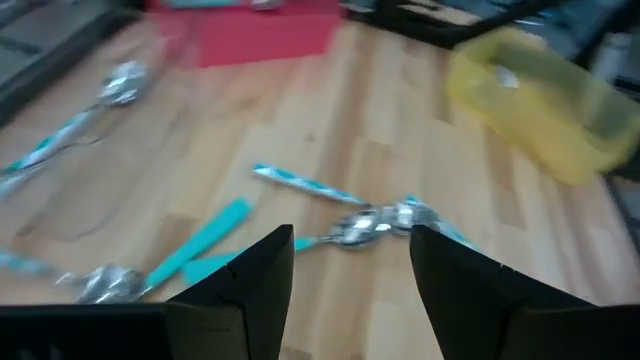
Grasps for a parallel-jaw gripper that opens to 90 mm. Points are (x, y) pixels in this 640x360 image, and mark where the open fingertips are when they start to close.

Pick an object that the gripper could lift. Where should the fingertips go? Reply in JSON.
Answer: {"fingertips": [[173, 238], [203, 289]]}

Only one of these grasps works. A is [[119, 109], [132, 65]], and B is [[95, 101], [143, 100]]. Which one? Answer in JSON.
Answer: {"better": "A", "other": "slips"}

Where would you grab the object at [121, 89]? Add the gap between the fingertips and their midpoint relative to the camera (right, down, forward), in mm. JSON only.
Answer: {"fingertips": [[84, 84], [163, 84]], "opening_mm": 83, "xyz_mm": [-234, -116, 380]}

